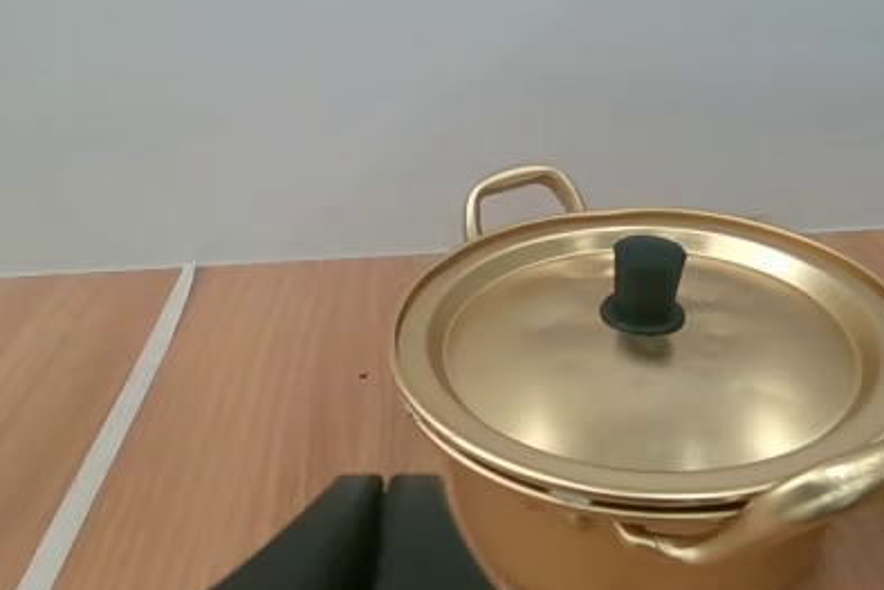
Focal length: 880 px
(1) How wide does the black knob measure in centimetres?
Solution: roughly 2.0 cm
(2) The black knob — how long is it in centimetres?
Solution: roughly 3.3 cm
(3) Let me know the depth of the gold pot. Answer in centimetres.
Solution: roughly 24.4 cm
